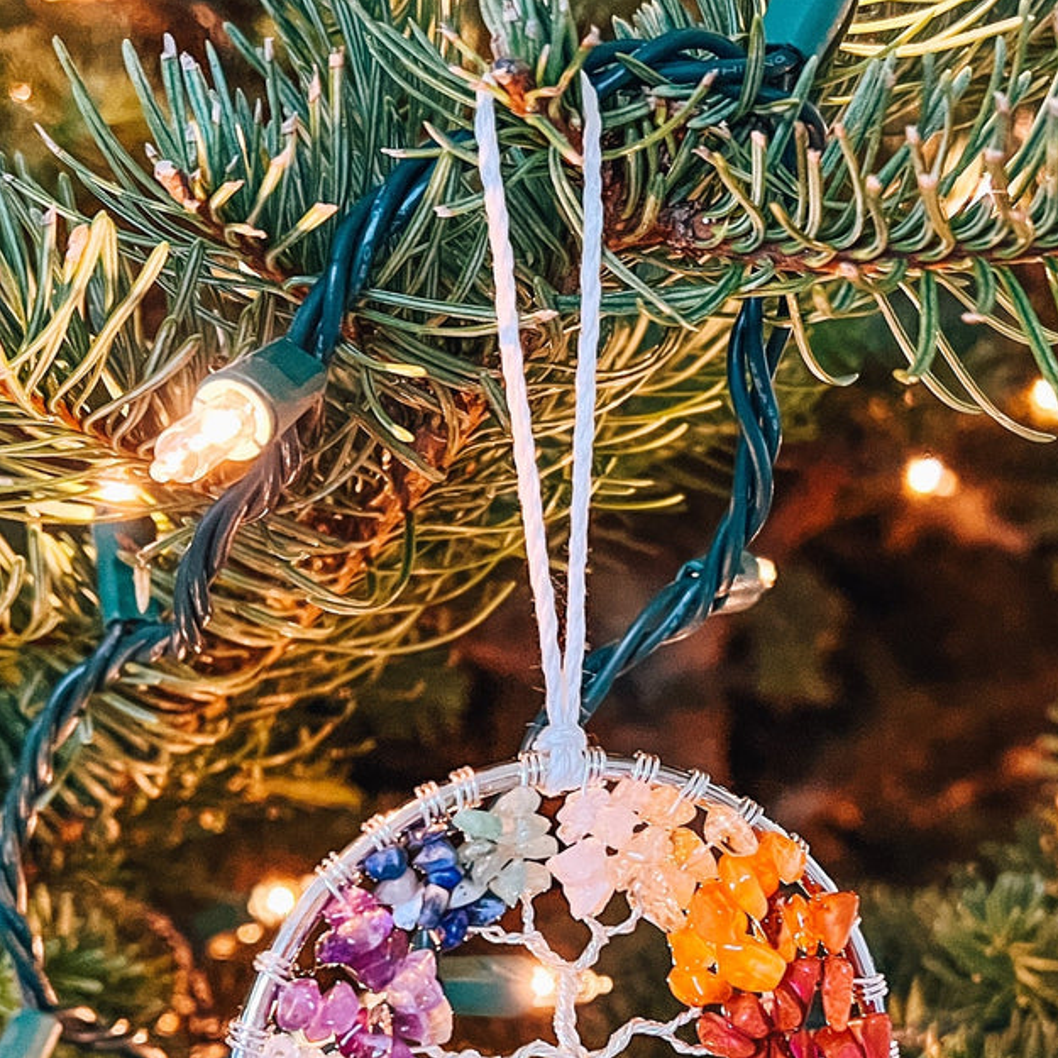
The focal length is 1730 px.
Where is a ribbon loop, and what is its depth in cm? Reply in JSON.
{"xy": [530, 483], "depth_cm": 18.9}
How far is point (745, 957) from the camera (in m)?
0.20
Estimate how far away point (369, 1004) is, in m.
0.21
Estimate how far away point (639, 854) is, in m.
0.21
